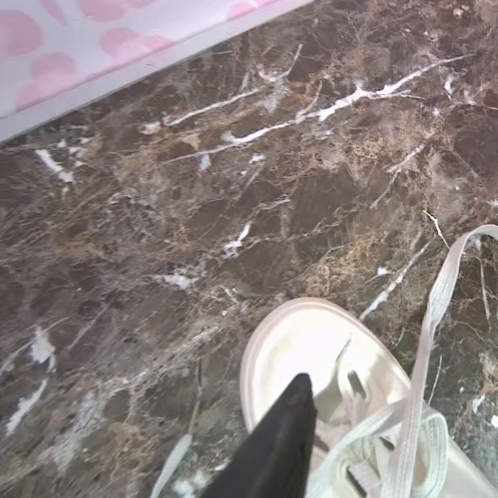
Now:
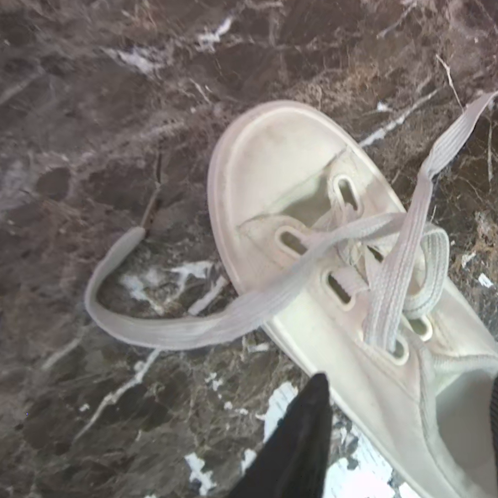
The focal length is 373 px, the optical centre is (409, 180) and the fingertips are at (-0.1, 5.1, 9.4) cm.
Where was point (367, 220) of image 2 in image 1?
[372, 418]
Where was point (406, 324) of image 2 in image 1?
out of view
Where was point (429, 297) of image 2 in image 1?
[434, 484]
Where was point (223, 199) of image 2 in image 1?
[255, 397]
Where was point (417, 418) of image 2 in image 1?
out of view
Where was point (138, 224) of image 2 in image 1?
[186, 431]
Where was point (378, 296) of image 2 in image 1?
out of view
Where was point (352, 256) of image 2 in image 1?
[365, 449]
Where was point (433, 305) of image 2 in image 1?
[439, 489]
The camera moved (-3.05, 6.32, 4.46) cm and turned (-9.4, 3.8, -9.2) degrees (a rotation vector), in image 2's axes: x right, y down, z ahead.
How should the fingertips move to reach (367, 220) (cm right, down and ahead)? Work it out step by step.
Match in image 1: (372, 418)
Lens distortion: small, but non-square pixels can throw off triangulation
Depth ~ 18.1 cm
Right of the camera = (x - centre x) * depth / focal length = (367 - 409) * 18.1 / 373 = -2.0 cm
Down from the camera = (y - centre y) * depth / focal length = (220 - 180) * 18.1 / 373 = 1.9 cm
Offset = (right, down, depth) - fingertips = (-2.0, 1.9, 18.1) - (-0.1, 5.1, 9.4) = (-1.9, -3.2, 8.7) cm
Between the fingers? no
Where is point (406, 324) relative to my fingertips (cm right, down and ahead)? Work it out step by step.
Match in image 1: out of view, so can't triangulate
Depth ~ 16.4 cm
Right of the camera ~ -0.1 cm
Down from the camera ~ 5.9 cm
Offset = (right, down, depth) - fingertips = (-0.1, 5.9, 16.4) - (-0.1, 5.1, 9.4) = (0.0, 0.8, 7.0) cm
Between the fingers? no
